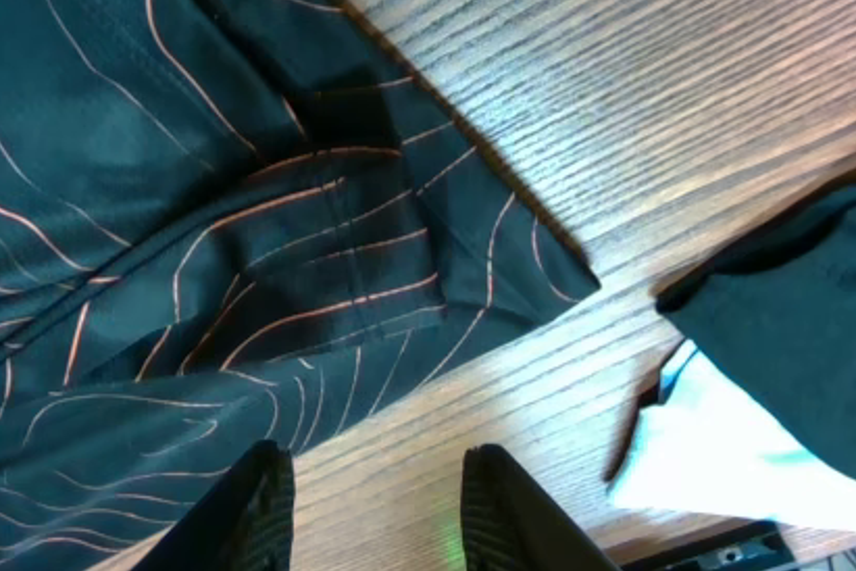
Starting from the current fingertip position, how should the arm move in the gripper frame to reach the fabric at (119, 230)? The arm brings its fingertips to the fabric at (119, 230) by translating the gripper 6 centimetres to the left, 0 centimetres up and 8 centimetres forward.
